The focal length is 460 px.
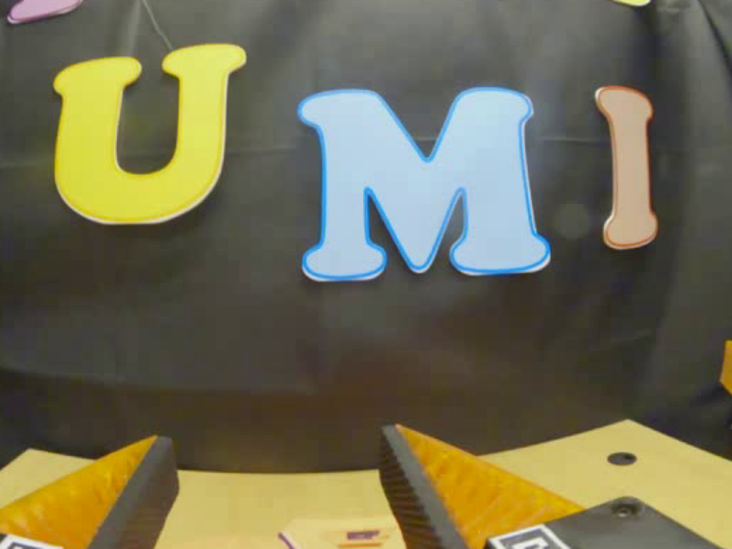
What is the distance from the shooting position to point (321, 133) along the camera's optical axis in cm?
67.4

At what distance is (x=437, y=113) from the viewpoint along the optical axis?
2.335ft

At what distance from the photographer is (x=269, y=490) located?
0.603 metres

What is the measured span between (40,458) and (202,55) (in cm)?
85.4

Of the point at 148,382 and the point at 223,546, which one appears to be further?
the point at 148,382

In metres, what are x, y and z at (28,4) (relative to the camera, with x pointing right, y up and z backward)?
(-0.719, 0.687, -0.613)

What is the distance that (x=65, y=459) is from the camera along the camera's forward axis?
1.908ft

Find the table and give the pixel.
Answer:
(639,487)

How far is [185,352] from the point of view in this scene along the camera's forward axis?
0.630 metres

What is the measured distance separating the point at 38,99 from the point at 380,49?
0.634 meters

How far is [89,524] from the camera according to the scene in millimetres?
78

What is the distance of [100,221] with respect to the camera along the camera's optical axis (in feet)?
2.025

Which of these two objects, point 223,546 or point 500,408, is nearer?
point 223,546

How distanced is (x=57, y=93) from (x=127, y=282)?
0.421m

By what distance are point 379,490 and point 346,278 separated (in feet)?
1.247

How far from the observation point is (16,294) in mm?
582

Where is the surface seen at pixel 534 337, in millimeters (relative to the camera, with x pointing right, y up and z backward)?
(291, -123, -730)
